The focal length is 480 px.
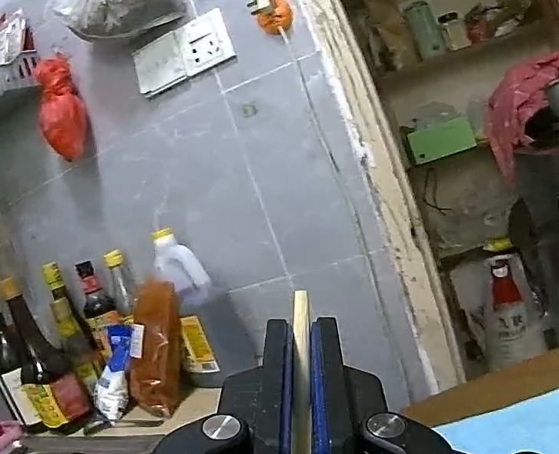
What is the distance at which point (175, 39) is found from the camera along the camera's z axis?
69.9 cm

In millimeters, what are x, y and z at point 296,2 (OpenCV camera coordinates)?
(24, -330, 643)

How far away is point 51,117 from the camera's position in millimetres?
717

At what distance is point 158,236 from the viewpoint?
710mm

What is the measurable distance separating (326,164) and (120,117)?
36.5 centimetres

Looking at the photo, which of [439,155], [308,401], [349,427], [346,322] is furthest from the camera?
[439,155]

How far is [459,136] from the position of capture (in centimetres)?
167.9

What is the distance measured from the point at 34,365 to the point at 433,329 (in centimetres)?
62.9

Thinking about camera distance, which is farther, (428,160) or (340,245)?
(428,160)

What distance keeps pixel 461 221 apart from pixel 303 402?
1.901 meters

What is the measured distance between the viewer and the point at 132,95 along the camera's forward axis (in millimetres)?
751

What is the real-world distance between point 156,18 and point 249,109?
8.33 inches

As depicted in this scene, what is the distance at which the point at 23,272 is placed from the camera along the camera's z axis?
908 millimetres

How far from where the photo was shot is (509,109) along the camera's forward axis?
4.904ft

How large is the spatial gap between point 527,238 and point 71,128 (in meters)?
1.426

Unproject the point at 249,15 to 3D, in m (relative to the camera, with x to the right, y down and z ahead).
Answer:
(-0.047, -0.318, 0.665)

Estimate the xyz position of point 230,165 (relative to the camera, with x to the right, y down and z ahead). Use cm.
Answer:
(-7.5, -9.5, 72.0)

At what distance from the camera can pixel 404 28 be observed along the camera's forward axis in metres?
1.789

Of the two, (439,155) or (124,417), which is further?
(439,155)

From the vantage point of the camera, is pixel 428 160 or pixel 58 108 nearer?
pixel 58 108

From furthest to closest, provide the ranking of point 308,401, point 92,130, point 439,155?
point 439,155
point 92,130
point 308,401

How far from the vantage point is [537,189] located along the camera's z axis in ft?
3.942

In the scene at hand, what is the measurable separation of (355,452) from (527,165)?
4.483 ft
